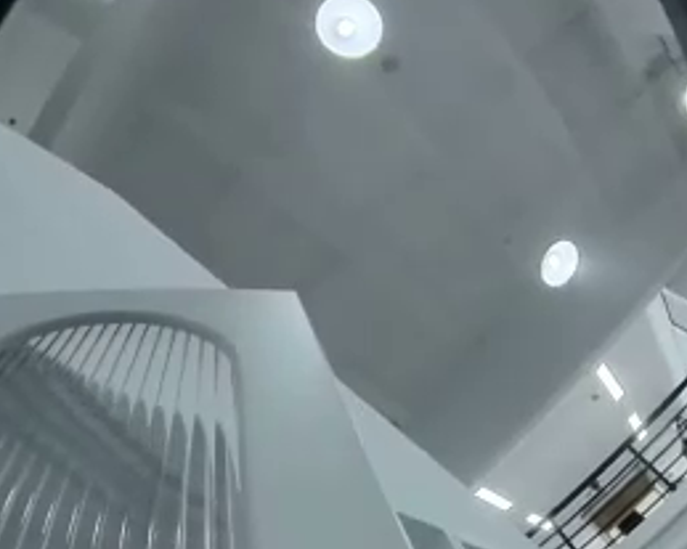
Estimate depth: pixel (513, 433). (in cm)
541.6 centimeters
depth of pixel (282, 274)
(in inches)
182.3 inches
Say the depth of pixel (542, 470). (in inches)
224.8 inches
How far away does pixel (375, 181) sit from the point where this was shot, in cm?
448.1 centimeters
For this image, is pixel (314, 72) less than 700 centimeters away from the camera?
yes
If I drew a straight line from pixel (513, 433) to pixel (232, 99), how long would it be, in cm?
566.2 centimeters
